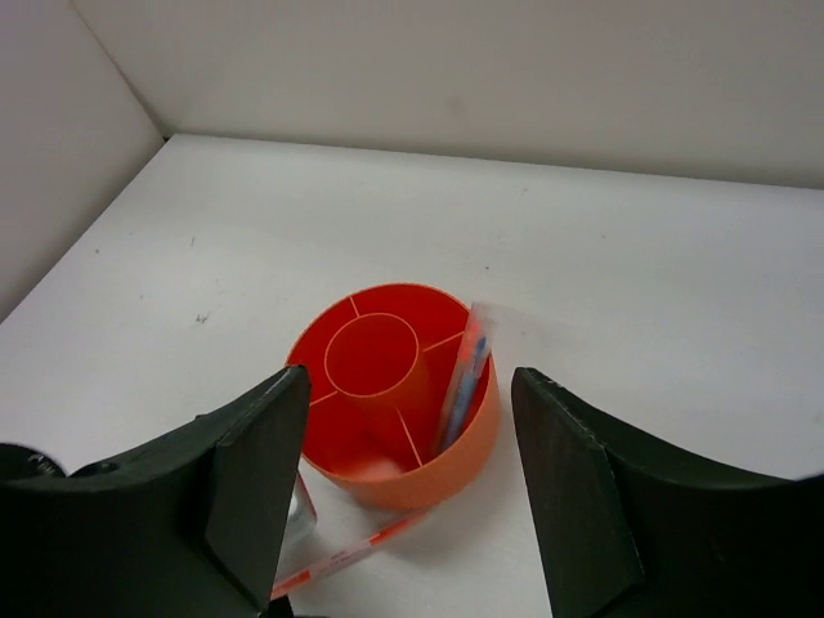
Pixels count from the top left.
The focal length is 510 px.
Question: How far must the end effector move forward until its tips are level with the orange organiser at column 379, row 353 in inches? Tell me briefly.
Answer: About 5 in, forward only.

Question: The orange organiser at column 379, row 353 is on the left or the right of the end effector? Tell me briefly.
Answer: Left, no doubt.

